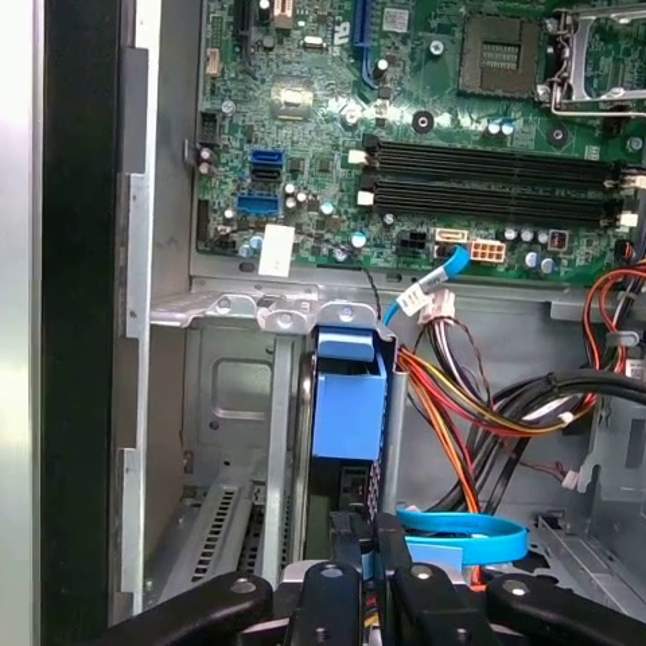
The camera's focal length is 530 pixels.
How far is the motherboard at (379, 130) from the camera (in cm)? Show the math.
Physical span ≈ 24.1 cm
Opposite edges: (199, 119), (644, 147)
Span in the image = √((644 - 199)² + (147 - 119)²) = 446 px
Distance = focal length × physical span / span in the image = 530 × 24.1 / 446 = 28.6 cm
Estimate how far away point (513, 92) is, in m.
0.284
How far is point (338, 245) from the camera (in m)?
0.292
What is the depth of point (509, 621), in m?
0.101
